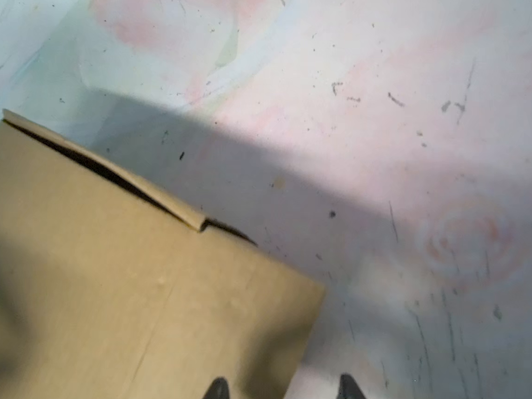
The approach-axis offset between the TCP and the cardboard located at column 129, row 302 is 3 cm.
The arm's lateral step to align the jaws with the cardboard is 6 cm left.
